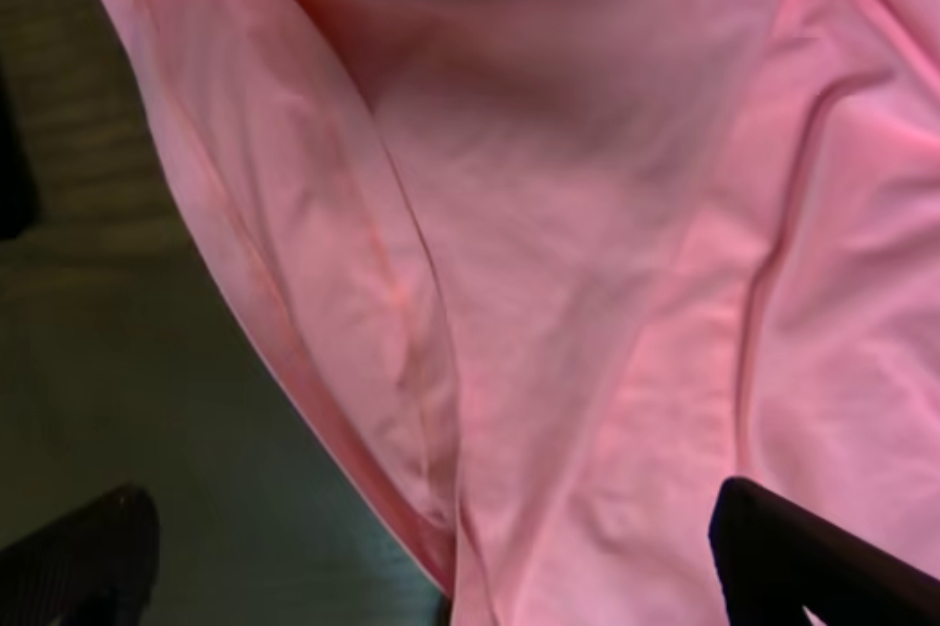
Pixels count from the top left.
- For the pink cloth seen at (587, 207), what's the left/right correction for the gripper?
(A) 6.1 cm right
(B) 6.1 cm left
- A
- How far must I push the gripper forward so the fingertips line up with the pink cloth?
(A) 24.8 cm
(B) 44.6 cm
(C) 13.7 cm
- C
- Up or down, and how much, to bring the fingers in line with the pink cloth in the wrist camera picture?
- 1.0 cm up
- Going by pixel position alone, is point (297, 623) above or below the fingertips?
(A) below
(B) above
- A
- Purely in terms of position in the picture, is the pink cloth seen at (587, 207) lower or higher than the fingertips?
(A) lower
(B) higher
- B
